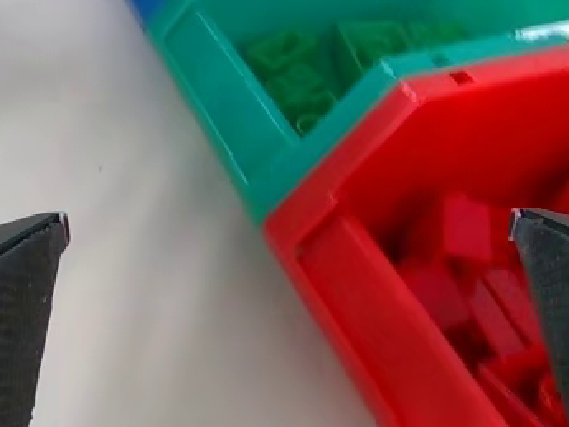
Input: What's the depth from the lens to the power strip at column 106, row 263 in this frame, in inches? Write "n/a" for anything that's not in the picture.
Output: n/a
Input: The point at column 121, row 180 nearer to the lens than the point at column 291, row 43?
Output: yep
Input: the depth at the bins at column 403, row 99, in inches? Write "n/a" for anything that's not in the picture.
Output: 7.5
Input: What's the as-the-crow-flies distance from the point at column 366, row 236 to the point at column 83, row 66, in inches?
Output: 7.1
